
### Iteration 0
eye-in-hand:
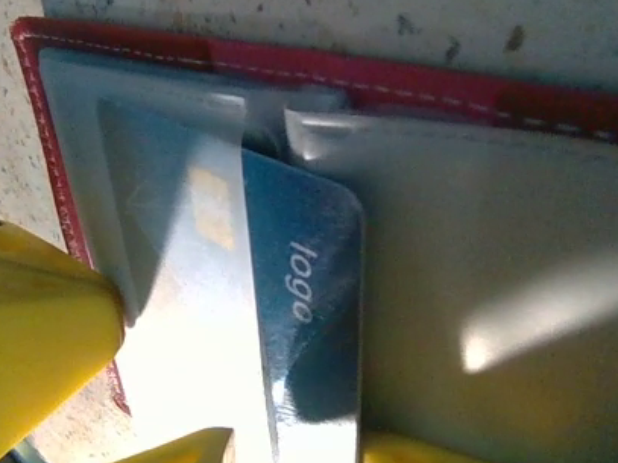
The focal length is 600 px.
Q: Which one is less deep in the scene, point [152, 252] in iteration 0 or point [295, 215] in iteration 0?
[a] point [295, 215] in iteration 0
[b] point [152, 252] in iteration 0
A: [a] point [295, 215] in iteration 0
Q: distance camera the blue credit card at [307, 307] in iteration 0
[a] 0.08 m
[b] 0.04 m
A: [a] 0.08 m

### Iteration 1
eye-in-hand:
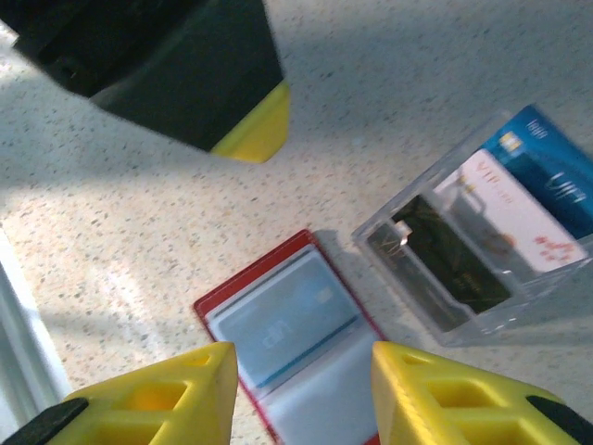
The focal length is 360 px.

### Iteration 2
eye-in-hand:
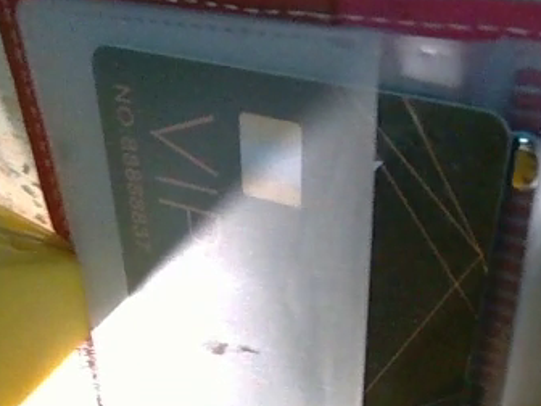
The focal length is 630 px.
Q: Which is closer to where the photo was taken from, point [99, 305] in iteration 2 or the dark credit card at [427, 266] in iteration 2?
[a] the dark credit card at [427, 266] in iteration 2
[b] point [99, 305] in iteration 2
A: [a] the dark credit card at [427, 266] in iteration 2
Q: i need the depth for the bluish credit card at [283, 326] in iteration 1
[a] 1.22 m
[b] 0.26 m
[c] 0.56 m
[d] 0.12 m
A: [b] 0.26 m
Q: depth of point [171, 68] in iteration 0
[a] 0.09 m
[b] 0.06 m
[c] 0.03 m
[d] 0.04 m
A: [a] 0.09 m
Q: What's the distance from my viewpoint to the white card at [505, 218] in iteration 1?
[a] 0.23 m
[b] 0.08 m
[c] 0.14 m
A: [a] 0.23 m
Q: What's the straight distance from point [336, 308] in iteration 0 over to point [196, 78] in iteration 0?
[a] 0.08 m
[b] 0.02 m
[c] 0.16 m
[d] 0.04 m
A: [d] 0.04 m
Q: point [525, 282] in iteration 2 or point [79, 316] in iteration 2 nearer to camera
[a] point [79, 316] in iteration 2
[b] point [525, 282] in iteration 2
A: [b] point [525, 282] in iteration 2
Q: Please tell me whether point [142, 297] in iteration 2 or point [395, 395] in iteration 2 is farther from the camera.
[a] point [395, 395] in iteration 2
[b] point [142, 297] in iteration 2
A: [b] point [142, 297] in iteration 2
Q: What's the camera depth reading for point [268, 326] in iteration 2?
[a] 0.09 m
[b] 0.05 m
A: [a] 0.09 m
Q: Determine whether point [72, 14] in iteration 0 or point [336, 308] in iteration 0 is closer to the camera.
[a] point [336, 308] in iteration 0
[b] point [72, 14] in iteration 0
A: [a] point [336, 308] in iteration 0
